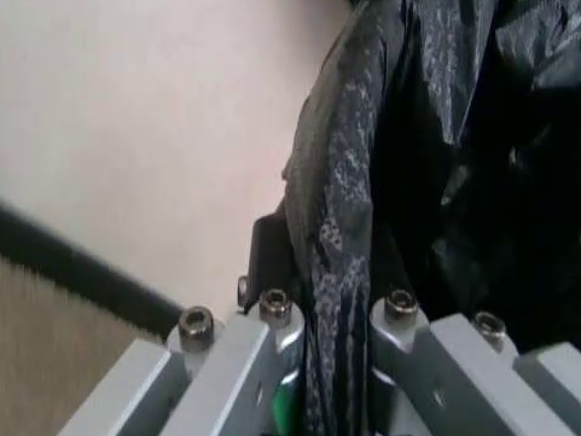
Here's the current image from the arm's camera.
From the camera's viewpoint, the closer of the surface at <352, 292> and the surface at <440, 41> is the surface at <352, 292>.
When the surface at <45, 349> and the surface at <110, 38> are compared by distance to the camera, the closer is the surface at <110, 38>.
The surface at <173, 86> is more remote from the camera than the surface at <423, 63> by 9.4 inches.
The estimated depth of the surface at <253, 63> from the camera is 14.3 inches.
